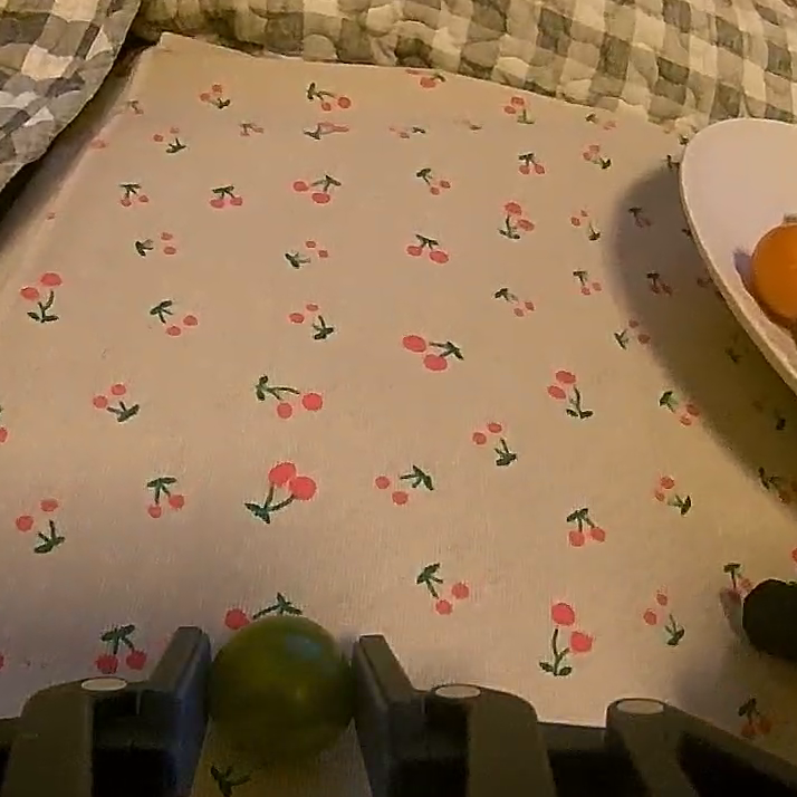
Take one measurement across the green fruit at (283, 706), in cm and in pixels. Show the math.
Real size ≈ 2.8 cm
Edges: (274, 616), (289, 764)
Apparent size = sqrt((289 - 274)^2 + (764 - 616)^2) = 149 px
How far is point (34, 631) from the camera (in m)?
0.170
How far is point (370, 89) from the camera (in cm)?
30.7
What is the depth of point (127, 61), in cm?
30.7
